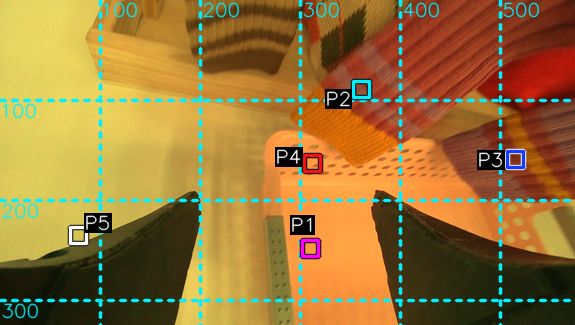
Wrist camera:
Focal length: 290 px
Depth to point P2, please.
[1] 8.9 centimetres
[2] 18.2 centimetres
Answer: 2
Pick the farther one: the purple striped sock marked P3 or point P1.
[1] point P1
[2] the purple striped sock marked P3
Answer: 1
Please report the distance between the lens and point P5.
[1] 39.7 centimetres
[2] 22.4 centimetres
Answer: 2
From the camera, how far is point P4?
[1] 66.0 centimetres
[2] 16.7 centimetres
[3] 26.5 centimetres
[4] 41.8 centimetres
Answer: 3
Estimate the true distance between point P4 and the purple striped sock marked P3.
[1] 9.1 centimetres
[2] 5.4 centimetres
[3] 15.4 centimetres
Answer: 3
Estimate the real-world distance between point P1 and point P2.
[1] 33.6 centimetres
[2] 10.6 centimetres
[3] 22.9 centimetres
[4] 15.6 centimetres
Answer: 4
